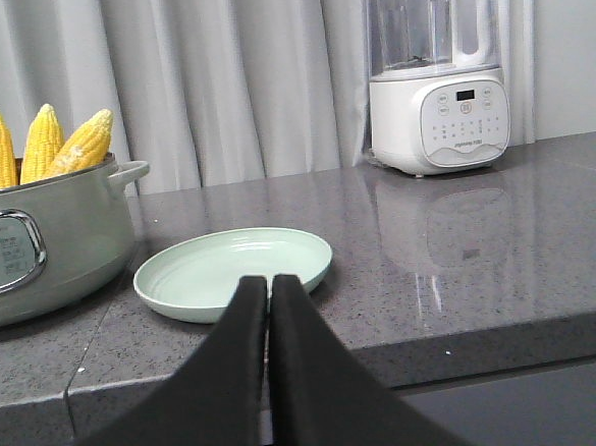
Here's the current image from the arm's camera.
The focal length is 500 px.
lateral move to align with the green plate (cm; count left as positive) ... +7.6
end effector tip to the pot distance (cm) ... 39.2
depth at the green plate (cm) ... 51.7
